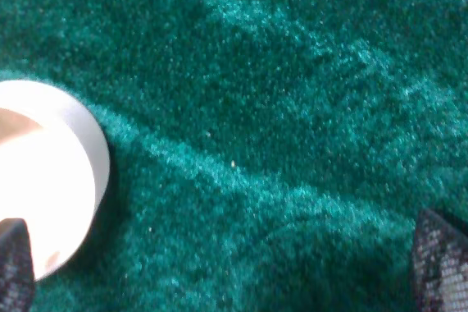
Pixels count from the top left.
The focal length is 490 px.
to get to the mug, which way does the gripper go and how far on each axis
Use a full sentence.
My fingers reach the mug once I move 0.063 m to the left, 0.003 m up and 0.049 m forward.
